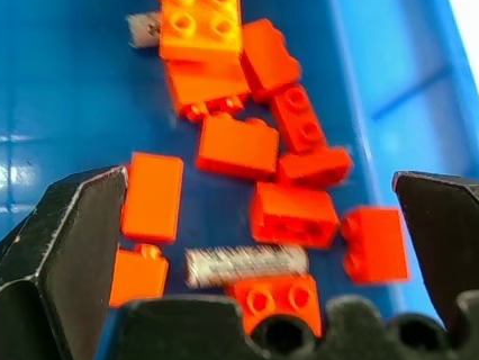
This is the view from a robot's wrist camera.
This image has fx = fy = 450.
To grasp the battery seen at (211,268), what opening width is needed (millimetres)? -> approximately 12 millimetres
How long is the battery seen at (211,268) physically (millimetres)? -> approximately 44 millimetres
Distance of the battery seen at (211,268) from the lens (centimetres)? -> approximately 15.3 centimetres
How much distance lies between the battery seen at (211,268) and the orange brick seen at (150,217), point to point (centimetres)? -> approximately 2.7 centimetres
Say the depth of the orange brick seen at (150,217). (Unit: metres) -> approximately 0.153 metres
